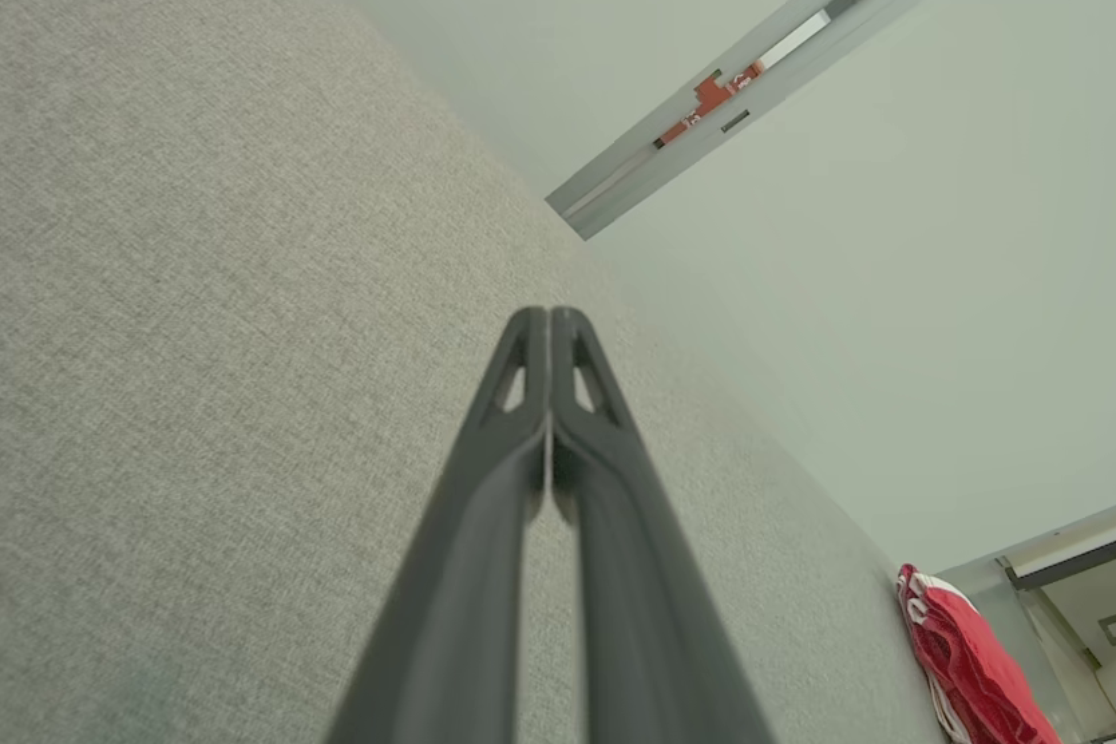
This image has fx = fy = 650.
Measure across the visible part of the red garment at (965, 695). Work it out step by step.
Physical size ≈ 7.6 cm
Edge pixels: (938, 712), (1017, 666)
Apparent size = √((1017 - 938)² + (712 - 666)²) = 91 px
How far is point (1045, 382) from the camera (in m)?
0.908
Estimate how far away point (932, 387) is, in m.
0.931
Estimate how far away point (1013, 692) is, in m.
0.493
